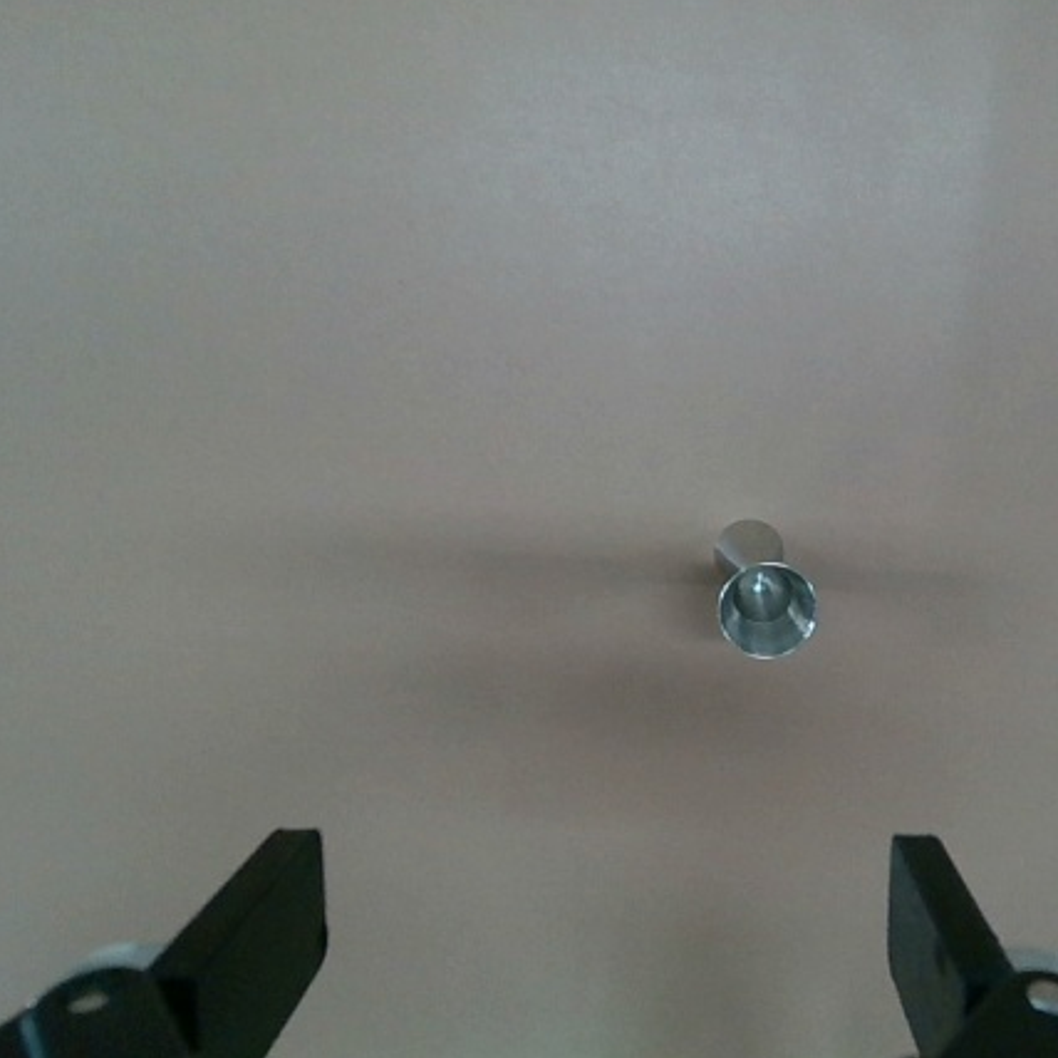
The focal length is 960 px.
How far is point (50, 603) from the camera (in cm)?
57.0
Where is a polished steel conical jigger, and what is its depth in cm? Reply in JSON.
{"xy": [766, 598], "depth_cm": 49.4}
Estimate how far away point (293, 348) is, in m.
0.54
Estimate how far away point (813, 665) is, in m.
0.59
